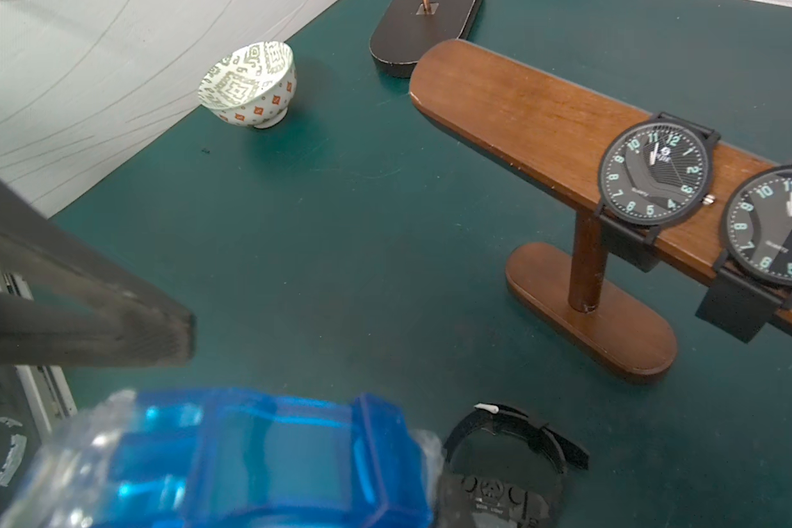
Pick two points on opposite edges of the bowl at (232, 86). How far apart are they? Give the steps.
Real span ~ 12.3 cm
Opposite edges: (197, 92), (296, 81)
Span in pixels = sqrt((296 - 197)**2 + (92 - 81)**2) = 100 px
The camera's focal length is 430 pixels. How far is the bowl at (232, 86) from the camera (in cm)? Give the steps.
Depth = focal length * real span / span in pixels = 430 * 12.3 / 100 = 52.9 cm
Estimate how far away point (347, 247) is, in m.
0.403
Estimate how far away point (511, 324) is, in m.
0.325
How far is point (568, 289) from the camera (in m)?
0.316
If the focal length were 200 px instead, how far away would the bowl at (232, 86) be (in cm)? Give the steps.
Depth = focal length * real span / span in pixels = 200 * 12.3 / 100 = 24.6 cm
